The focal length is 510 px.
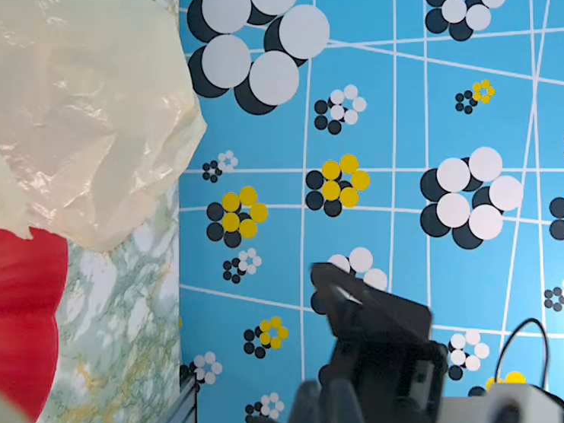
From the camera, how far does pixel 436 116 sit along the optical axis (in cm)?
72.0

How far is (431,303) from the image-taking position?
2.524 feet

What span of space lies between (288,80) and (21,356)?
48.5 cm

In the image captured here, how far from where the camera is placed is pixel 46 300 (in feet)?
1.40

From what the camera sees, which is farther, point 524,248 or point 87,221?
point 524,248

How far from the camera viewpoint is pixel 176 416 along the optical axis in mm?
793

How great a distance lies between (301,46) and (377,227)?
0.28 metres

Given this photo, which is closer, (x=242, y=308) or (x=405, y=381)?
(x=405, y=381)

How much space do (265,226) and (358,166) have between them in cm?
16.7

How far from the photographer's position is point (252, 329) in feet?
2.73

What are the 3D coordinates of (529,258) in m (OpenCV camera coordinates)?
(0.356, 0.059, 0.727)

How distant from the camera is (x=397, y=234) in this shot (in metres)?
0.76

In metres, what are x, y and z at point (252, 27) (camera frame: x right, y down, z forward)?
(-0.042, -0.266, 0.752)

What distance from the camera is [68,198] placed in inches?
9.85

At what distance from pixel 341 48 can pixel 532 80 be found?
275mm

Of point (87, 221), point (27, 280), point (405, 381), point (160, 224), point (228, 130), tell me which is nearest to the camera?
point (87, 221)

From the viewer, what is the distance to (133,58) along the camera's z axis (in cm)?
22.9

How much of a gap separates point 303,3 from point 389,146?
238mm

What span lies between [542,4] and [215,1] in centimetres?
47.9

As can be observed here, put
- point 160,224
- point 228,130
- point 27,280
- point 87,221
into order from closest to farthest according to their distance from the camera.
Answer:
point 87,221 < point 27,280 < point 160,224 < point 228,130

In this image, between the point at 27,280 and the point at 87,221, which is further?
the point at 27,280

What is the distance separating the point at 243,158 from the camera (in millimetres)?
793

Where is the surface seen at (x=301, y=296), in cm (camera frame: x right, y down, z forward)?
(3.6, 11.3, 81.0)
